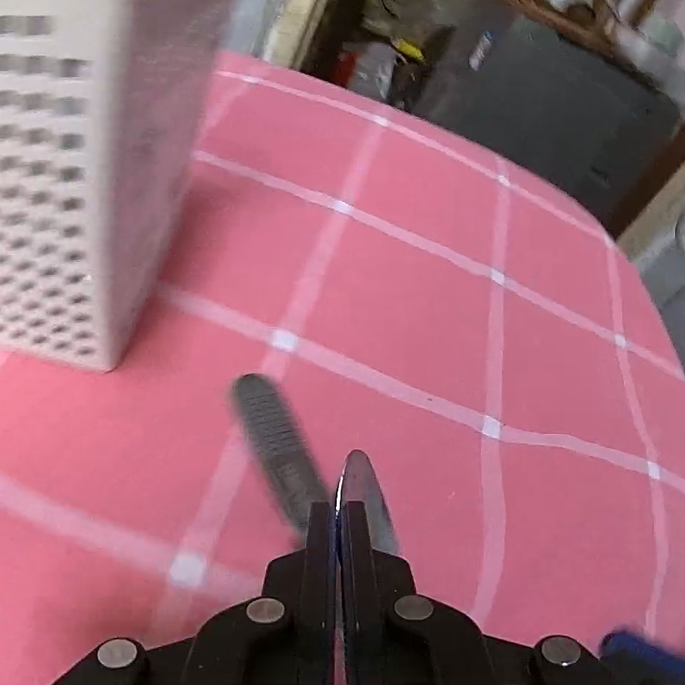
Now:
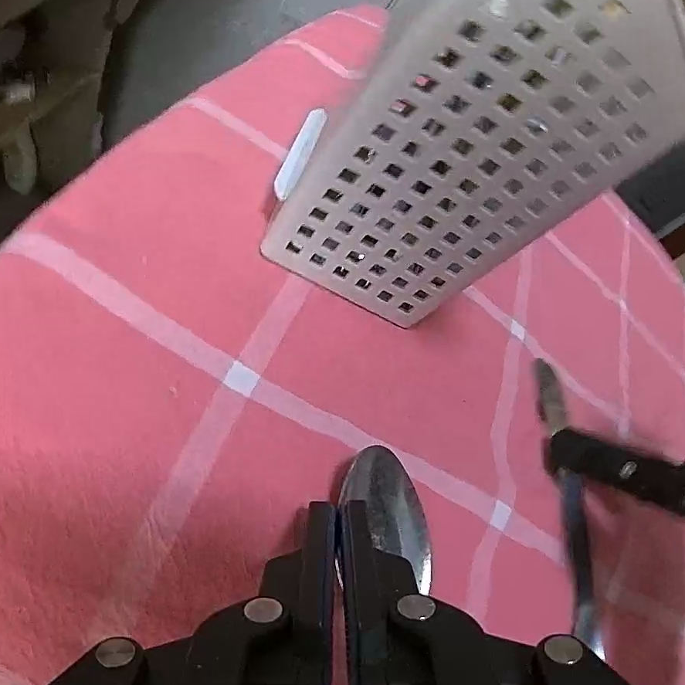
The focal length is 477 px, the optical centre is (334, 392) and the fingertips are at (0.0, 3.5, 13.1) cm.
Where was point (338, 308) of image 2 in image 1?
[32, 368]
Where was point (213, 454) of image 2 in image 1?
out of view
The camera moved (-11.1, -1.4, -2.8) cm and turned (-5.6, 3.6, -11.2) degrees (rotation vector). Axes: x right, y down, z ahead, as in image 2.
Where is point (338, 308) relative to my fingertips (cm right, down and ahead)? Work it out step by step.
Same point in image 1: (32, 368)
Lens distortion: too large to triangulate
Depth by eye ≈ 16.2 cm
Right of the camera = (x − centre x) × depth / focal length = (338 − 334) × 16.2 / 477 = 0.1 cm
Down from the camera = (y − centre y) × depth / focal length = (308 − 392) × 16.2 / 477 = -2.9 cm
From the fingertips = (right, down, depth) − fingertips = (0.1, -2.9, 16.2) − (0.0, 3.5, 13.1) = (0.1, -6.4, 3.1) cm
Is that point where the fingertips would close? no
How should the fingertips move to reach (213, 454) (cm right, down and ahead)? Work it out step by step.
Same point in image 1: out of view, so can't triangulate
Depth by eye ≈ 11.7 cm
Right of the camera ≈ -3.1 cm
Down from the camera ≈ 1.6 cm
From the fingertips = (right, down, depth) − fingertips = (-3.1, 1.6, 11.7) − (0.0, 3.5, 13.1) = (-3.1, -1.9, -1.4) cm
Is that point where the fingertips would close? no
